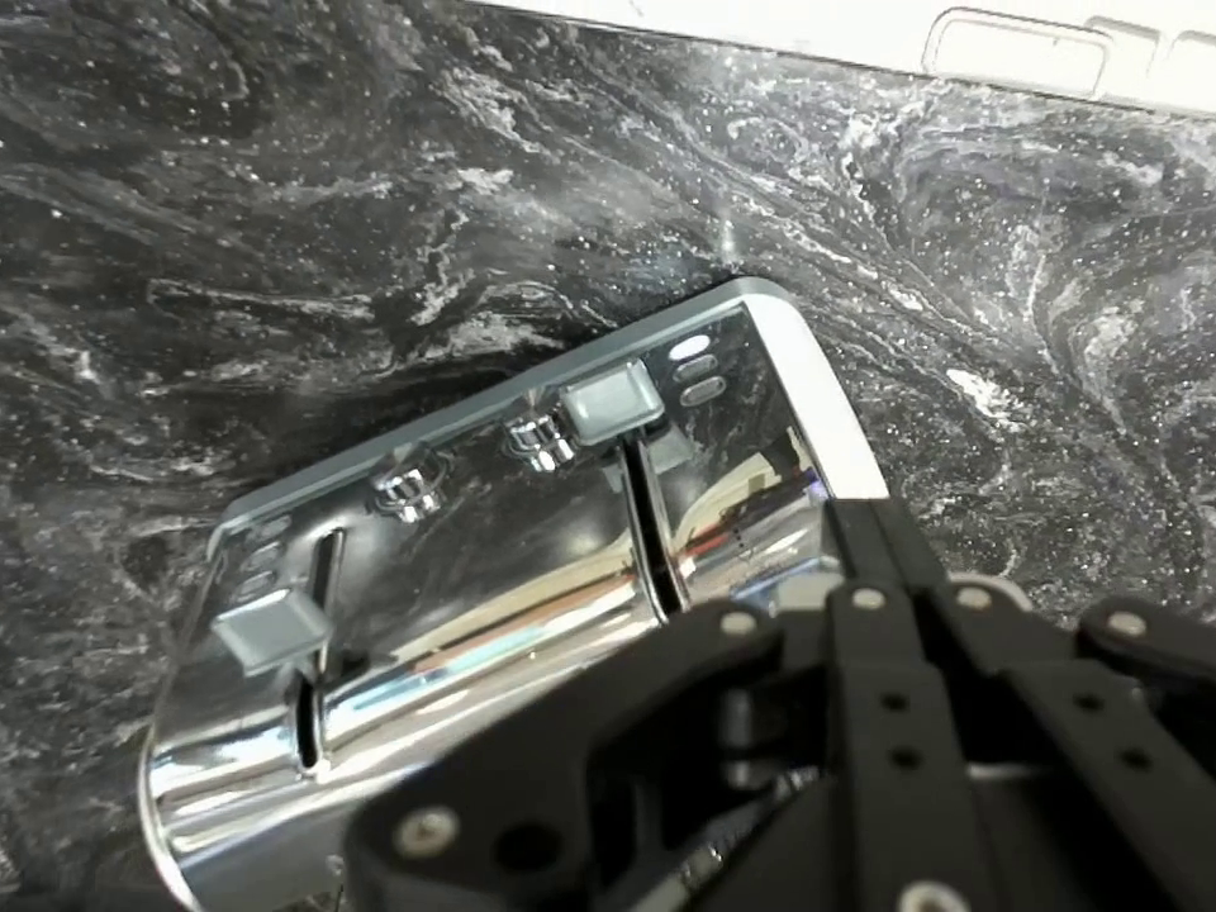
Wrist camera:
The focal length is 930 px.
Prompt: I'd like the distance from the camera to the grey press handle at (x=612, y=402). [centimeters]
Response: Looks like 33.5 centimeters.

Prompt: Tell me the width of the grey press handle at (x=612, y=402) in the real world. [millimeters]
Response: Close to 32 millimeters.

